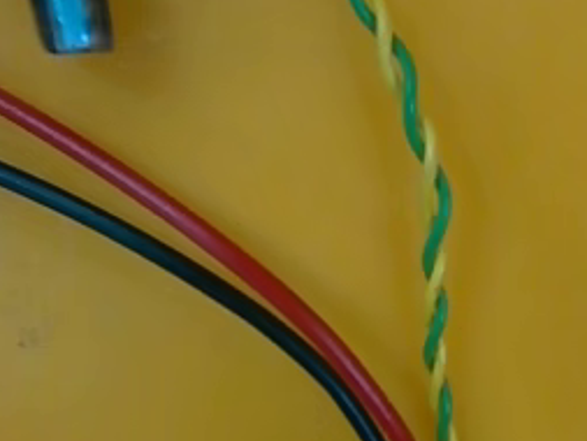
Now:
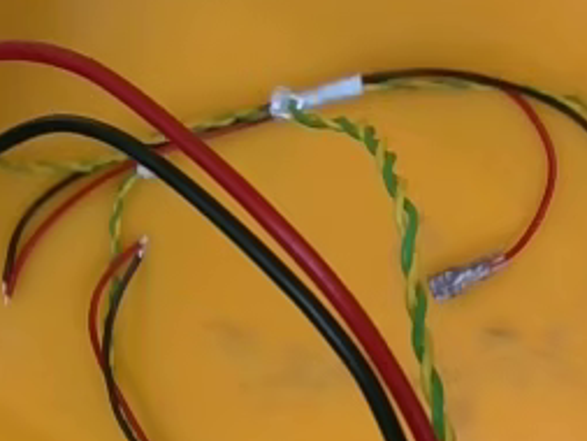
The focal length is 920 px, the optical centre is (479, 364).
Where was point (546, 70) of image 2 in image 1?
out of view
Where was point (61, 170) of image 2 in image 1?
out of view
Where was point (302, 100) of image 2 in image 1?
out of view
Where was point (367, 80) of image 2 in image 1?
out of view
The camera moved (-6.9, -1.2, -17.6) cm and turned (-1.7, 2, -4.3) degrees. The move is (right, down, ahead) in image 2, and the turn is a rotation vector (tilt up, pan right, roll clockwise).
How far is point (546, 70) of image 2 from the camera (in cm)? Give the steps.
Match in image 1: out of view, so can't triangulate
Depth by eye ≈ 22.2 cm
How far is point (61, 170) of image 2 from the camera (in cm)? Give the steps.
Match in image 1: out of view, so can't triangulate
Depth by eye ≈ 23.7 cm
